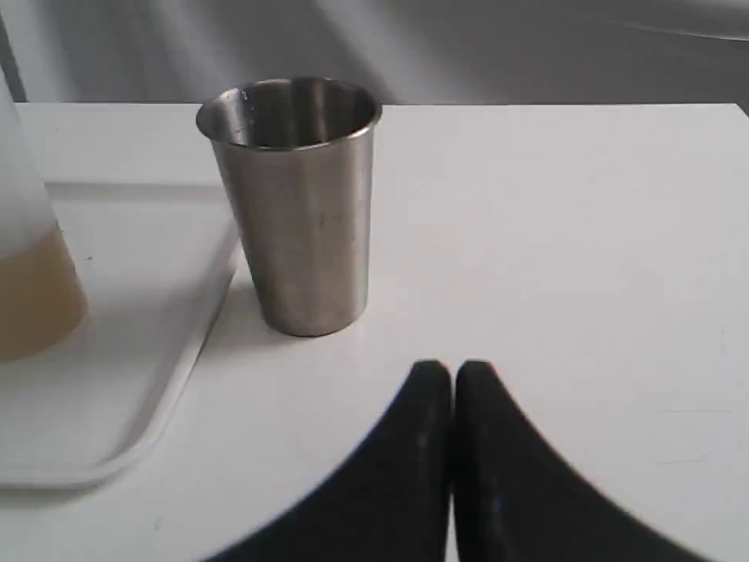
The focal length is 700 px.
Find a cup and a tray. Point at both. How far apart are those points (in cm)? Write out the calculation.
Cup: pixel (296, 204), depth ~ 33.0 cm
Tray: pixel (141, 375), depth ~ 35.1 cm
Offset across the image ~ 11.7 cm
Depth offset = 35.1 - 33.0 = 2.1 cm
Distance = sqrt(offset across the image**2 + depth offset**2) = sqrt(11.7**2 + 2.1**2) = 11.9 cm
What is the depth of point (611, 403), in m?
0.348
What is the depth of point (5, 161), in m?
0.322
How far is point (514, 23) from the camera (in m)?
0.877
